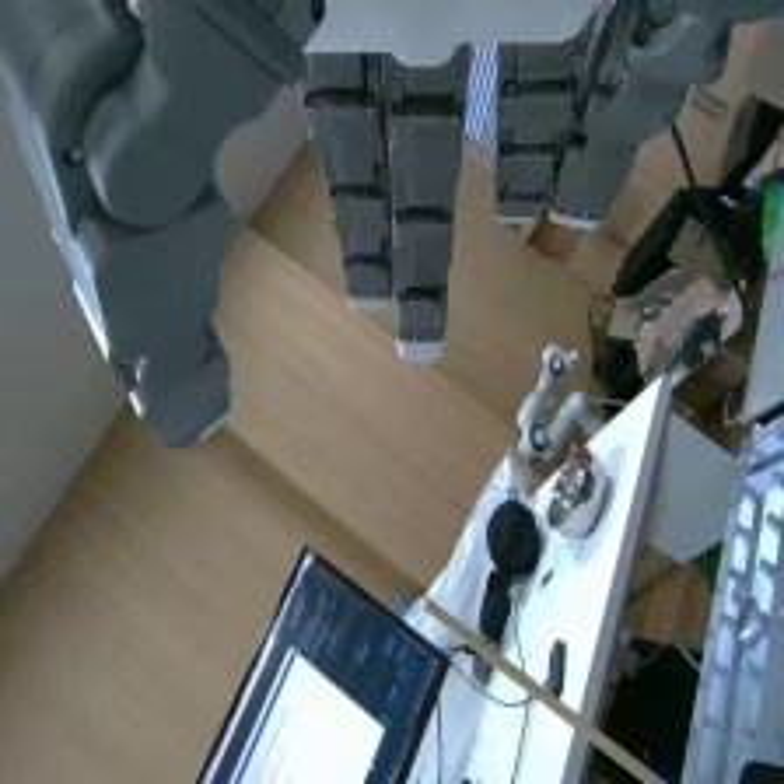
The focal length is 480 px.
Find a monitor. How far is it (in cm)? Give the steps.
Location: (337, 691)
Edges: (254, 666), (419, 742)
Size in pixels = sqrt((419 - 254)^2 + (742 - 666)^2) = 182 px
Real size ≈ 32.5 cm
Distance from the camera = focal length * real size / size in pixels = 480 * 32.5 / 182 = 85.7 cm
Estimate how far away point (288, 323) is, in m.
2.80
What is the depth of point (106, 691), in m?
2.29
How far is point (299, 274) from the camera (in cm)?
289.8
